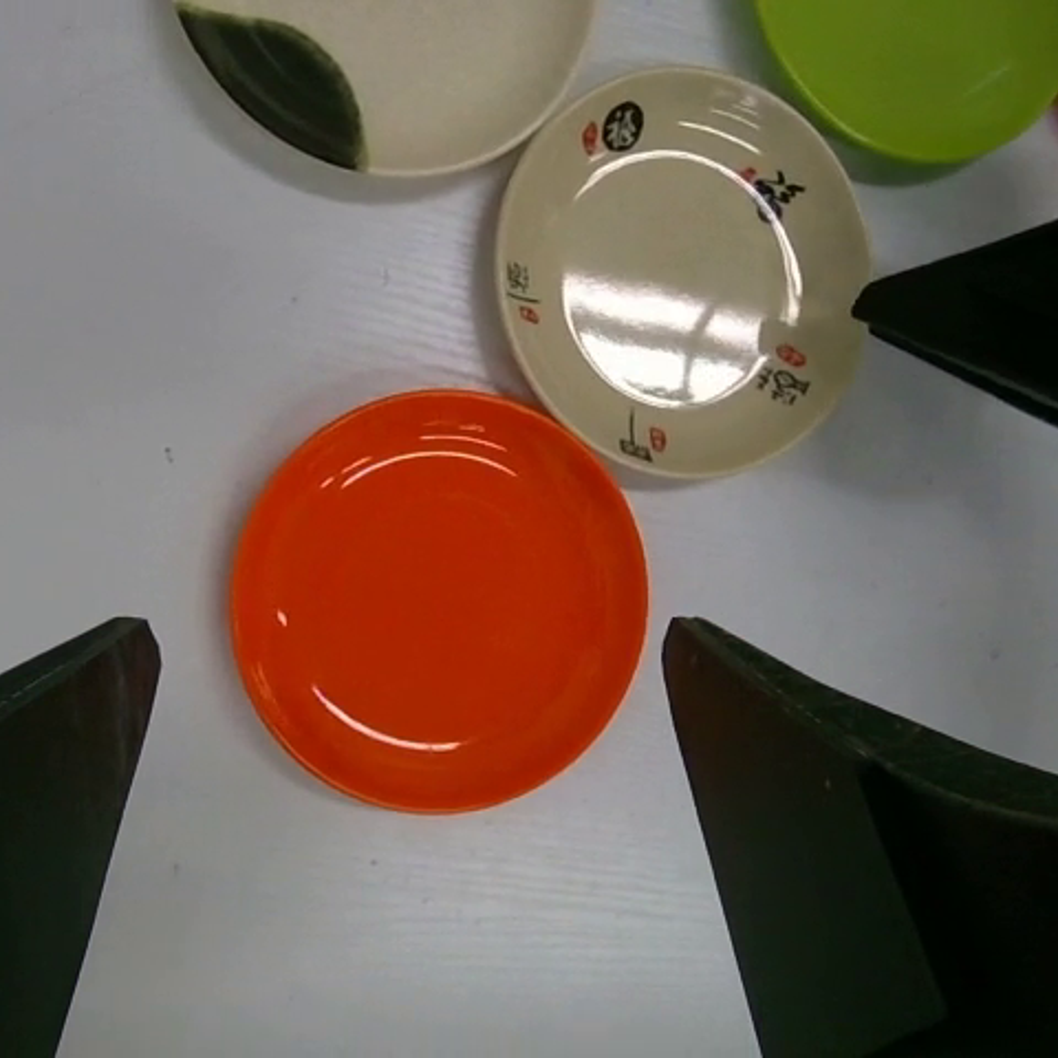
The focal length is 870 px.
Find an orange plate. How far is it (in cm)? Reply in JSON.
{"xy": [439, 589], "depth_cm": 31.1}
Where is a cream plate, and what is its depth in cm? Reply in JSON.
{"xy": [684, 241], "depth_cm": 32.8}
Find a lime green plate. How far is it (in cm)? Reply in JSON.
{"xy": [929, 82], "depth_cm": 34.2}
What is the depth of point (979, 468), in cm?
35.8
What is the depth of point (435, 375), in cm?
31.2
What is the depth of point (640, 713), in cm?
33.3
